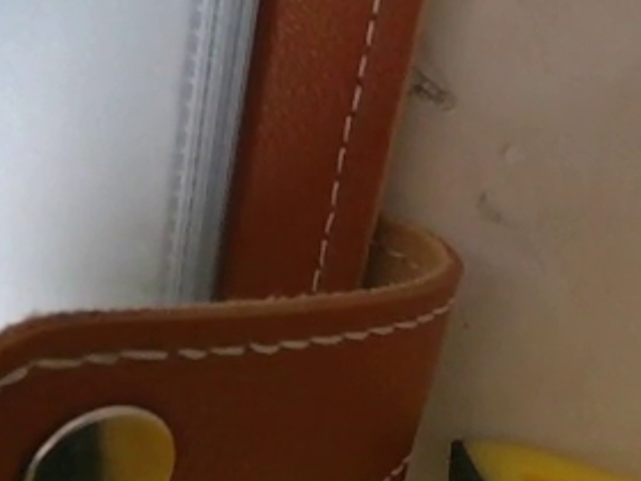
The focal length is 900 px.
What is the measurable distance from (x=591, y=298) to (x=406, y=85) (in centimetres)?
2.7

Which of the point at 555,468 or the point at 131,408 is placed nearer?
the point at 131,408

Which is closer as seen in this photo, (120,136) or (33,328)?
(33,328)

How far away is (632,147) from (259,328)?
3.8cm

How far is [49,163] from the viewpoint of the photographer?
81 mm

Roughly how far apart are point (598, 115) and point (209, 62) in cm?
3.4

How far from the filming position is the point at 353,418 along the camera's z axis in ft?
0.248

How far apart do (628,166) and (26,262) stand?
5.6 centimetres

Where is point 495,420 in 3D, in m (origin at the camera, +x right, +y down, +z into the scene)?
(0.018, 0.018, 0.092)

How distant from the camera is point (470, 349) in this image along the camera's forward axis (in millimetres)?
90

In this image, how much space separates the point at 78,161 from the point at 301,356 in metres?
0.028

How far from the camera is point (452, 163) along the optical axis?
8.4 centimetres

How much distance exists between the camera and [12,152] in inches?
3.21

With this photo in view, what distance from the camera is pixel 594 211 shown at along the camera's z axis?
82 mm

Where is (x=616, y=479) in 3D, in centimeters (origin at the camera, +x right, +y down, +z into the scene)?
(2.6, 2.1, 8.0)

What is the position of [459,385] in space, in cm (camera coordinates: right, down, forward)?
(1.4, 1.4, 9.2)

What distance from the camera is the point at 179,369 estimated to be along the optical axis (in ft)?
0.204

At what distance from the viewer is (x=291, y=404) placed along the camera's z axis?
0.230 ft

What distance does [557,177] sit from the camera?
0.269ft

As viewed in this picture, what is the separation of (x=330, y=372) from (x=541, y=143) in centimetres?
2.9

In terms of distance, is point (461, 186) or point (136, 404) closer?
point (136, 404)
